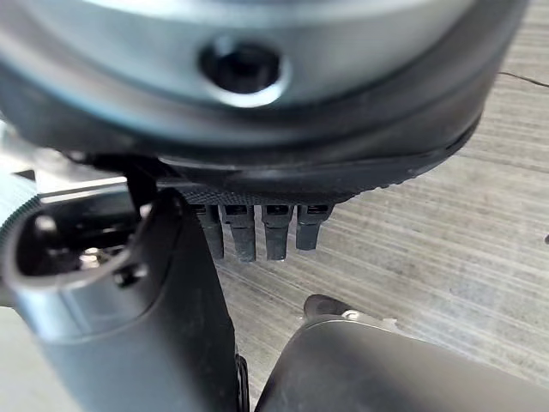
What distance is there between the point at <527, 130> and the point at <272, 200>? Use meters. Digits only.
0.752

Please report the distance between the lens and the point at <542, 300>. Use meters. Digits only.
0.479

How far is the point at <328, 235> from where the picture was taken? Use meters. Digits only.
0.670

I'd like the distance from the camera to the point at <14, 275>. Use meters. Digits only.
0.045

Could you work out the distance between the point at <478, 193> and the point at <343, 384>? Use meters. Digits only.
0.675

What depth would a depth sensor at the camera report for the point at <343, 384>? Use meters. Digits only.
0.055

